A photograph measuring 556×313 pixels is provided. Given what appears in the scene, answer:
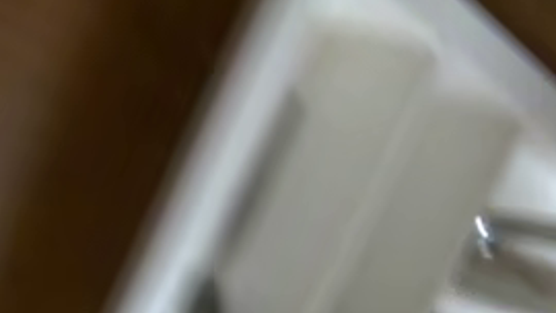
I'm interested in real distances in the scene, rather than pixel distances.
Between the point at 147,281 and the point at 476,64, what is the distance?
16.8 cm

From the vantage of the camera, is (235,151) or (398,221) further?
(398,221)

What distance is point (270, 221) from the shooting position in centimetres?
30.2

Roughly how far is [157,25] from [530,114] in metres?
0.186

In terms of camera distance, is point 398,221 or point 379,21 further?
point 398,221

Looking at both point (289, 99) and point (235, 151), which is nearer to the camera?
point (235, 151)

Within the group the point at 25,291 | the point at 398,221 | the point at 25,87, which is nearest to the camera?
the point at 25,87

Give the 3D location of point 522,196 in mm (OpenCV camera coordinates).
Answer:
(155, 26, 442)

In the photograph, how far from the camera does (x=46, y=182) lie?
24.2 cm

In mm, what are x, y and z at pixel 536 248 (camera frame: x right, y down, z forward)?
(179, 65, 483)

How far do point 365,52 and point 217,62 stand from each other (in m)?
0.064

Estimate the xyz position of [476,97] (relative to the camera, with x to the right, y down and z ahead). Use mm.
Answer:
(93, -27, 327)

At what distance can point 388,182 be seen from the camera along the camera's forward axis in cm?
28.6

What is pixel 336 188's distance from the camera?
0.288m

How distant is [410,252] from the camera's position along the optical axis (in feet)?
1.141

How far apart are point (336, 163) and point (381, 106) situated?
0.101 ft

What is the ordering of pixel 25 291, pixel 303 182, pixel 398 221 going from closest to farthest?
pixel 25 291, pixel 303 182, pixel 398 221

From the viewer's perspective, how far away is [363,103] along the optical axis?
0.950 feet

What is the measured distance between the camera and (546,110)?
0.339 m

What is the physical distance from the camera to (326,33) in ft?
0.965

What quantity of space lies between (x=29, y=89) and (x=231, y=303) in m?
0.134

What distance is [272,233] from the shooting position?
11.82 inches

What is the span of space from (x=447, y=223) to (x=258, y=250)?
0.102m
